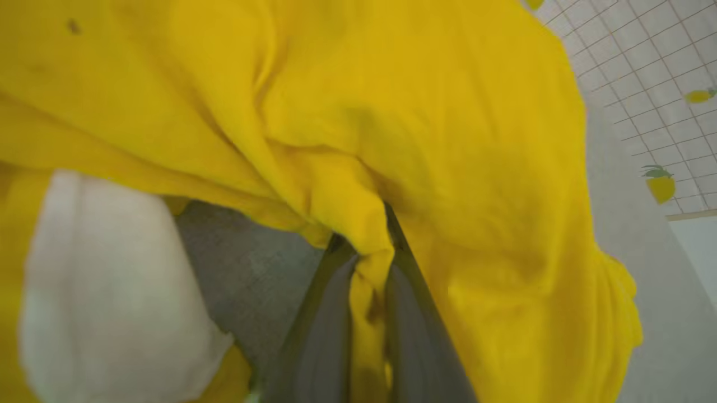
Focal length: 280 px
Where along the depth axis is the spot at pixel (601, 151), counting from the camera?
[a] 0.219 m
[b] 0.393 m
a
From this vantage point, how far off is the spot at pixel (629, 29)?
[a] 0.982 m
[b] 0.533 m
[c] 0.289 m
b
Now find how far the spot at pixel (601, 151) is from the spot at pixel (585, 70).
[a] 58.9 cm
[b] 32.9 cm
a
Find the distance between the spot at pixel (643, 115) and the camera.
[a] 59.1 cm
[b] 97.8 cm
a
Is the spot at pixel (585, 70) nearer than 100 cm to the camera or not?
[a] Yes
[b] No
a
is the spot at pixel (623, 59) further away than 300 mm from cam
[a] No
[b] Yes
b
